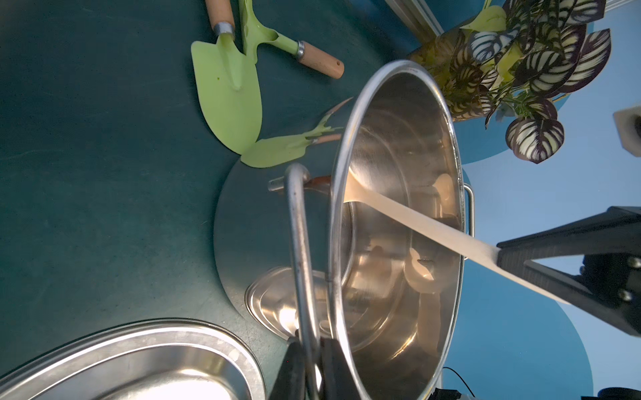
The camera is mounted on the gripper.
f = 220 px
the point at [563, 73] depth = 27 cm
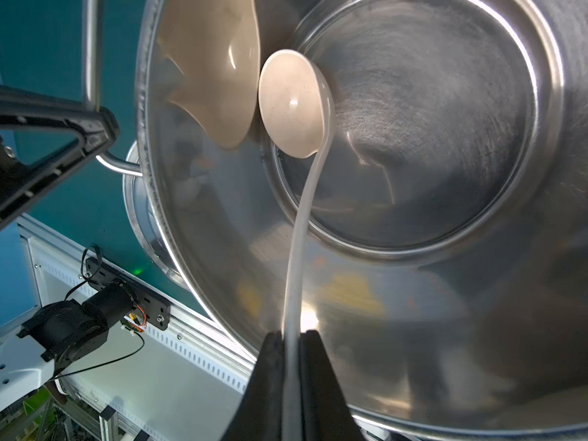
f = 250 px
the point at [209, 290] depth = 16 cm
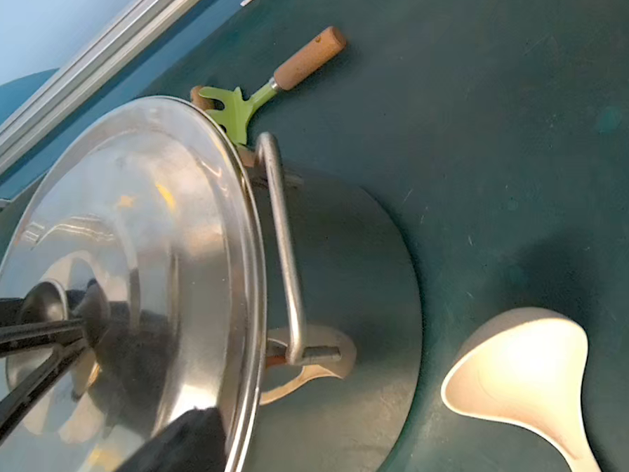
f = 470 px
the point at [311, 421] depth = 28 cm
